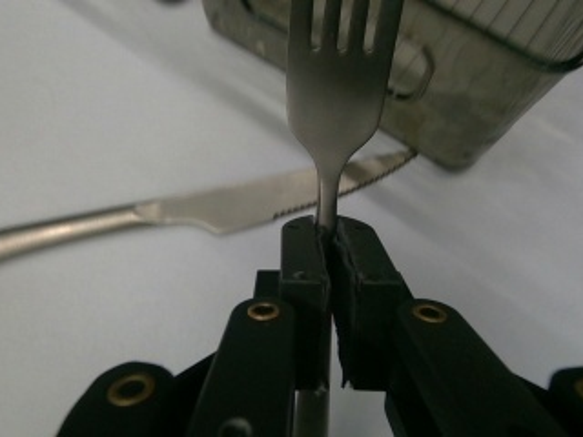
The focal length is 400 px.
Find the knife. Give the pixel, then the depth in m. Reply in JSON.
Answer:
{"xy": [153, 219], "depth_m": 0.173}

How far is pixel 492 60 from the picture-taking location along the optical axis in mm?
113

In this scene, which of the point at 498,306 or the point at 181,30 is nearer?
the point at 498,306

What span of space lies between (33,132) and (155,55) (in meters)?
0.070

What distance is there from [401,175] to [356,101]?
96 mm

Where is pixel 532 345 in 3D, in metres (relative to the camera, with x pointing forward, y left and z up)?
(0.155, -0.094, -0.049)

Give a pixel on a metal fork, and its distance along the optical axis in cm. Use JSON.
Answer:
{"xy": [336, 82], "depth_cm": 8.7}

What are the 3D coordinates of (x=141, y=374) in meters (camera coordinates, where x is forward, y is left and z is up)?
(0.058, 0.022, -0.023)

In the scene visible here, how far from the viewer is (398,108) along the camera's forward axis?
0.160 meters

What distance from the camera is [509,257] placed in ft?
0.543

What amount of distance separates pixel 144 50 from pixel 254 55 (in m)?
0.056

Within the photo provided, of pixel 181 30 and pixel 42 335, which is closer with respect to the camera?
pixel 42 335

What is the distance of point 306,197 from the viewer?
175 mm

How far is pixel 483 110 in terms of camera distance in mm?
132

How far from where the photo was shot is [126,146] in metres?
0.185

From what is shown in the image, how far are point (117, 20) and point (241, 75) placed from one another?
75 millimetres

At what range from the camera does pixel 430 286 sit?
0.164m

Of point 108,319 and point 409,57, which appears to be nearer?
point 409,57

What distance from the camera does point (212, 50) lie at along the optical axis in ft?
0.650
